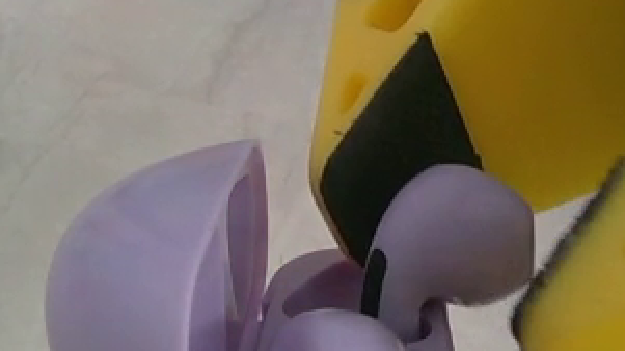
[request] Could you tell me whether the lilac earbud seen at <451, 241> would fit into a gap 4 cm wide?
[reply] yep
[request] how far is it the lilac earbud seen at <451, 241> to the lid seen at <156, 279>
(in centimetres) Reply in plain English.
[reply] From the lilac earbud seen at <451, 241> to the lid seen at <156, 279> it is 3.0 cm.
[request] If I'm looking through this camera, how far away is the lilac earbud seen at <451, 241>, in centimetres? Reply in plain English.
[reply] The depth of the lilac earbud seen at <451, 241> is 8.1 cm.
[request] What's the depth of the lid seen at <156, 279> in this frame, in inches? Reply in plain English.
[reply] The z-distance from the camera to the lid seen at <156, 279> is 2.6 in.
